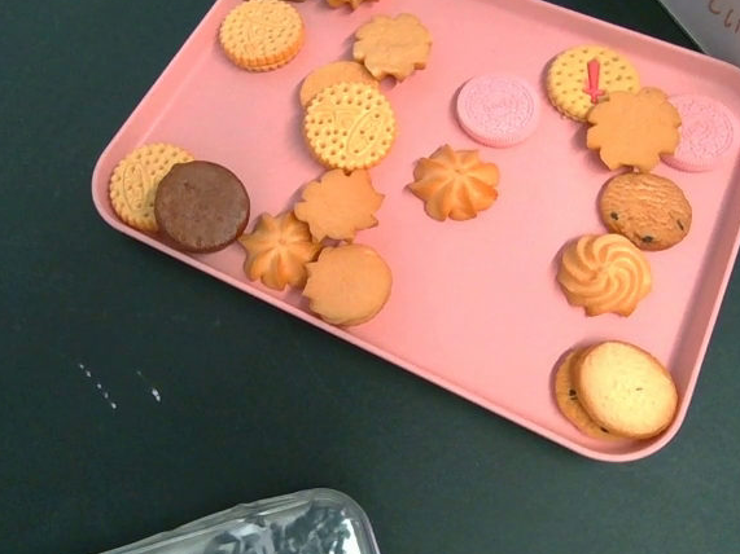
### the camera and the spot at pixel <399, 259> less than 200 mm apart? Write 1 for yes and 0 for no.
0

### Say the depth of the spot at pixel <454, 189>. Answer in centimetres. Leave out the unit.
27.6

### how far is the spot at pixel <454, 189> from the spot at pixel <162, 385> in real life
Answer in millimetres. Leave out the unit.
167

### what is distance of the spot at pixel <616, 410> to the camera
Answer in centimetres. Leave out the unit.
23.0

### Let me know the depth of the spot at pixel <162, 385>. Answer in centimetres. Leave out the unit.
26.3

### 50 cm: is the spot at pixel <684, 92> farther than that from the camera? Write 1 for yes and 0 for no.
0

